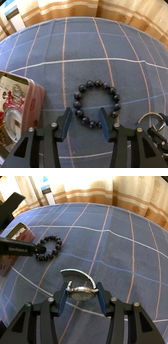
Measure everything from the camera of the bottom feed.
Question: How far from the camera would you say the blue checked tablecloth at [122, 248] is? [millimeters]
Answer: 167

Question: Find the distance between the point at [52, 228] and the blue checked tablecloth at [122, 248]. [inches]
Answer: 8.5

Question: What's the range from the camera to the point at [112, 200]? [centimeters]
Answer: 47.8

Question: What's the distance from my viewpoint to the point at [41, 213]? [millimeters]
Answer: 314

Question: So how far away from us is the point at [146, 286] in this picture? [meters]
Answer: 0.119

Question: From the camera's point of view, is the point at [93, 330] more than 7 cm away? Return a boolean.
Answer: True

